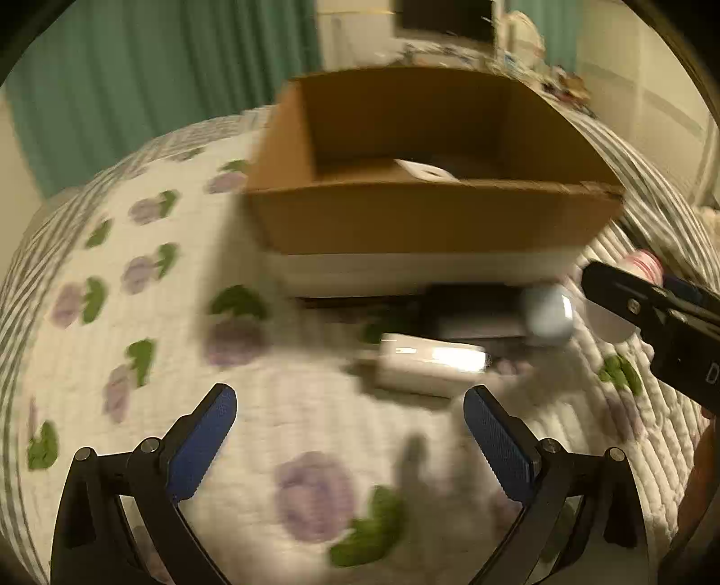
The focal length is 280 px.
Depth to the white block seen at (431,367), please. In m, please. That's 0.130 meters.
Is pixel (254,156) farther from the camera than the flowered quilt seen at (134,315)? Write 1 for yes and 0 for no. 0
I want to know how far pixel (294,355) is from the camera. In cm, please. Close to 16.1 centimeters.
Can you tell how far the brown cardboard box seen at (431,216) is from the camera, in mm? About 111 millimeters.
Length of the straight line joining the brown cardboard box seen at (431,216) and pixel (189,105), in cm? approx 206.9 centimeters
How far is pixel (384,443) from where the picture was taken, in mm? Close to 129 millimeters.
